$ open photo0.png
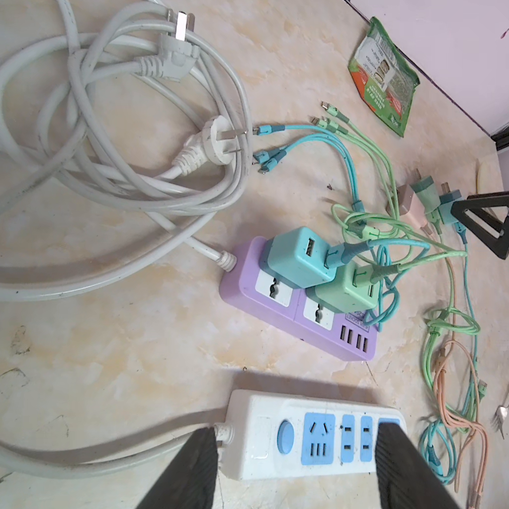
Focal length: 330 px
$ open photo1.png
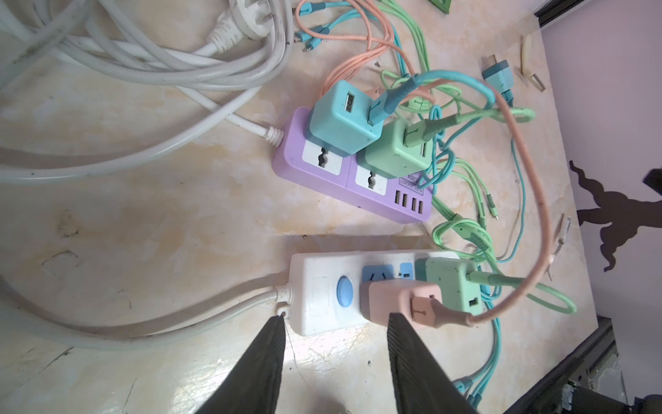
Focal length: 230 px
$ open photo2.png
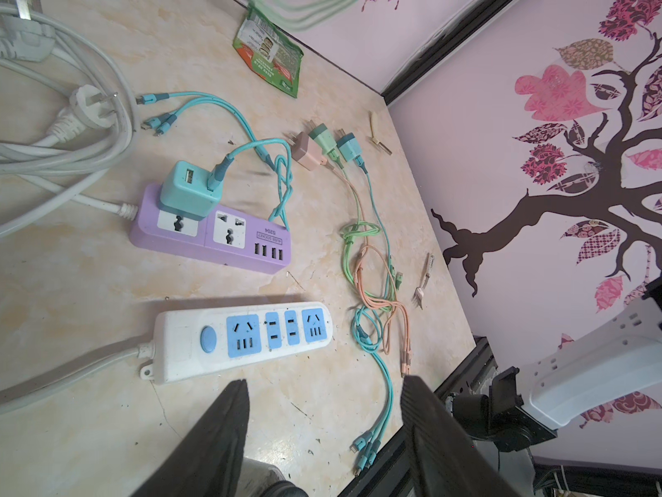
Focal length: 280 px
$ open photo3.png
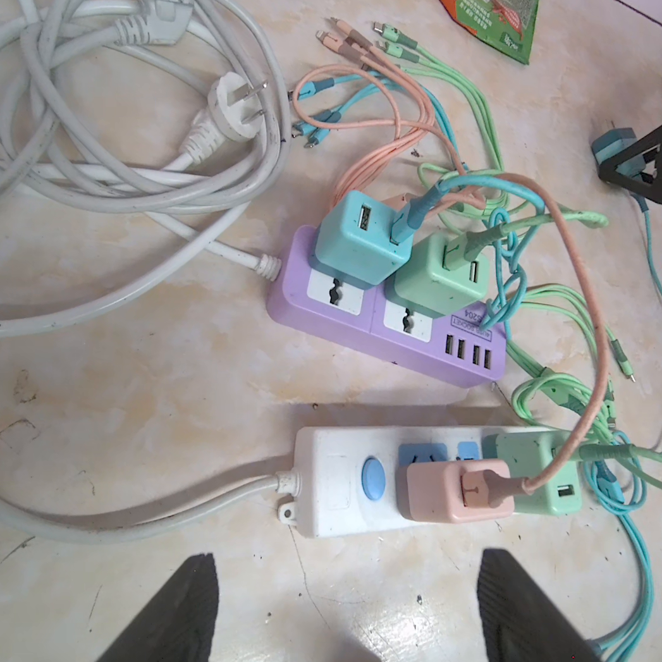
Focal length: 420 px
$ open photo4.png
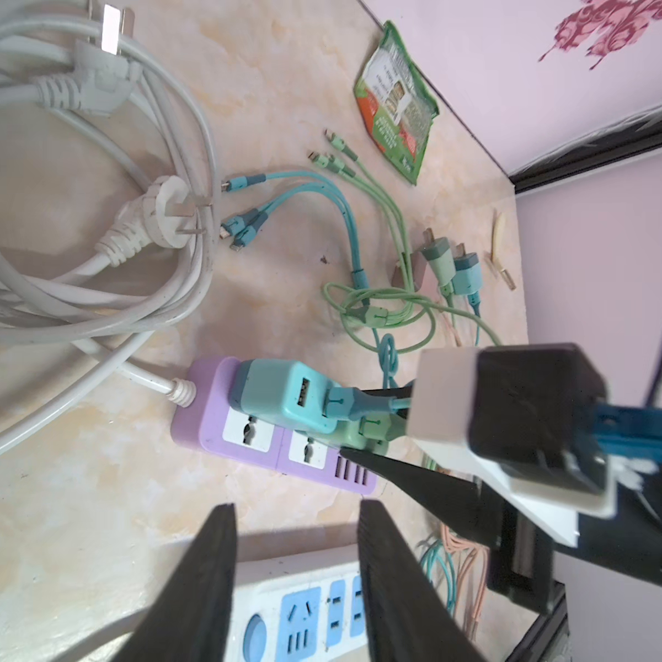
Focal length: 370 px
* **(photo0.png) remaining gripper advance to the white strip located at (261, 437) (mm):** 91
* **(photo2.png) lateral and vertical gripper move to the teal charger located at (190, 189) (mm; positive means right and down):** [-106, -18]
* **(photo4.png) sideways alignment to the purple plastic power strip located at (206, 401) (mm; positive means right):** -44
